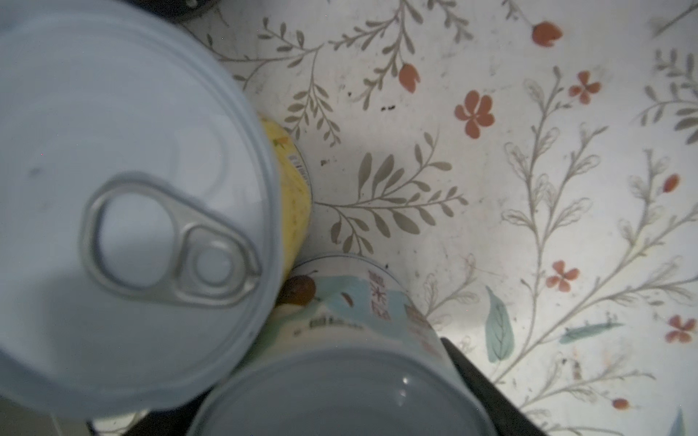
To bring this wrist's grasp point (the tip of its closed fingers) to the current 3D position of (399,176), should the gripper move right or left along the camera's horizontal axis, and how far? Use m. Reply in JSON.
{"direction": "right", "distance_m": 0.028}

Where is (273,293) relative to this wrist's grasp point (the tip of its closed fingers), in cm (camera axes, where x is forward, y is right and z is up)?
(-4.5, -1.2, 3.5)

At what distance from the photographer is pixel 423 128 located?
0.103 m

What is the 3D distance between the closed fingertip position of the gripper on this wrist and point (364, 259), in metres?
0.037

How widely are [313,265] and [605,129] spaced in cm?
13.4

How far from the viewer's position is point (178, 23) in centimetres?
9.7

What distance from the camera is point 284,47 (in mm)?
99

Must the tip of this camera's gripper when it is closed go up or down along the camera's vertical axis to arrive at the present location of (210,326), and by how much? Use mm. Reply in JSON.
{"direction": "up", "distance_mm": 28}

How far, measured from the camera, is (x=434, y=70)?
0.100 m

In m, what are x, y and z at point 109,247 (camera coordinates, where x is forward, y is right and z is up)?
(0.048, -0.045, -0.006)

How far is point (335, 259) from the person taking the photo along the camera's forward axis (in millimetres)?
106

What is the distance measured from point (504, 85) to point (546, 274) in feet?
0.263

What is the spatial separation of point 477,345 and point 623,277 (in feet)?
0.232

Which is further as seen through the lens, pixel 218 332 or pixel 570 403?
pixel 570 403

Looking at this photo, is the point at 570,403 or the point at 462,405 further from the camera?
the point at 570,403

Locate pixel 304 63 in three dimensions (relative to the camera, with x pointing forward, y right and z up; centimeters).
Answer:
(10.0, -1.3, 5.7)

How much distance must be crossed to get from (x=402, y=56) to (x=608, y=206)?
10.8 centimetres

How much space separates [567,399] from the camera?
11.7 centimetres

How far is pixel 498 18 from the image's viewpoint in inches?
3.85

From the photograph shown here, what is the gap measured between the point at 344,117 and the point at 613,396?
0.176 m

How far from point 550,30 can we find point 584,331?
12.4cm

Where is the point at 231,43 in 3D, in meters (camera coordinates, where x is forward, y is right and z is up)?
(0.098, -0.042, 0.064)

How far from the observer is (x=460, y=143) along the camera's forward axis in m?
0.103

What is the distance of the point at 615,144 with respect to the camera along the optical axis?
0.339 feet
